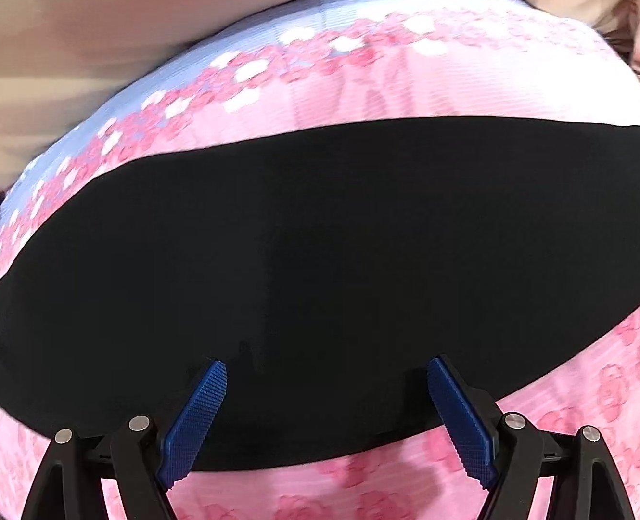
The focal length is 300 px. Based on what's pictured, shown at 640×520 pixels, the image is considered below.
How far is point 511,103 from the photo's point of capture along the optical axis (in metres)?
0.18

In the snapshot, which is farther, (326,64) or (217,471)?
(326,64)

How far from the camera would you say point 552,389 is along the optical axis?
0.11 meters

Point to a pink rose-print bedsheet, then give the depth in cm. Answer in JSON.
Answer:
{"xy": [351, 513], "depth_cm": 10.7}

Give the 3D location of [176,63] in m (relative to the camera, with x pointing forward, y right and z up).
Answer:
(0.311, -0.197, 0.275)

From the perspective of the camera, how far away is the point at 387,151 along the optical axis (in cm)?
17.5

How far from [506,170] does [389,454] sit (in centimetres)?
17.6

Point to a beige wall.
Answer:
(86, 32)

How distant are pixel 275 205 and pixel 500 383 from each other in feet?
0.51

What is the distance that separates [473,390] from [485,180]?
0.414 feet

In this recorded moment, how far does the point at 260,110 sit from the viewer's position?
8.90 inches

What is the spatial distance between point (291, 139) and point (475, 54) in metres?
0.21

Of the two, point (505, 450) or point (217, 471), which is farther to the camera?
point (217, 471)

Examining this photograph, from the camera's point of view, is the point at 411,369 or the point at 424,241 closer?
the point at 411,369

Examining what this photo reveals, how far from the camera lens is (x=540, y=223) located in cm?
13.8

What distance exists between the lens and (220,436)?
0.426 ft

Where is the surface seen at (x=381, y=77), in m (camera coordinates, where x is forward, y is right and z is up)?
(0.213, 0.050, 0.154)

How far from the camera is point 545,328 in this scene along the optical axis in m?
0.12

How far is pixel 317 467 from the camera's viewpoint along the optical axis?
12.0 centimetres
